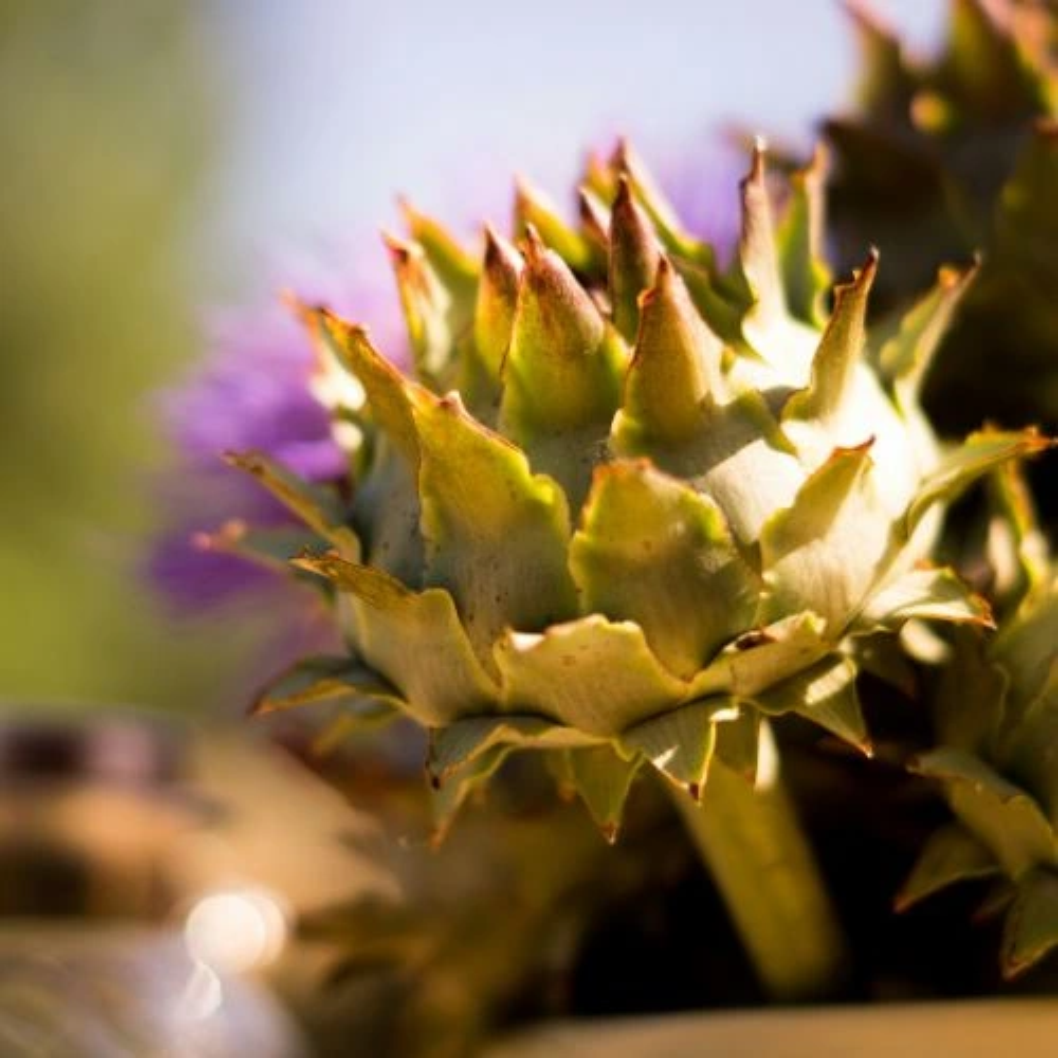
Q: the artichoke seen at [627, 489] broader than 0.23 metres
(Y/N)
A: N
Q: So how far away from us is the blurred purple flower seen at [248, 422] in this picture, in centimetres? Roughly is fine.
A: 47
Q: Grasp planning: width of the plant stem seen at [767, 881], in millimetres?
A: 13
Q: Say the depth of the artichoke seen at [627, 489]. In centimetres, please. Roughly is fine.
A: 34
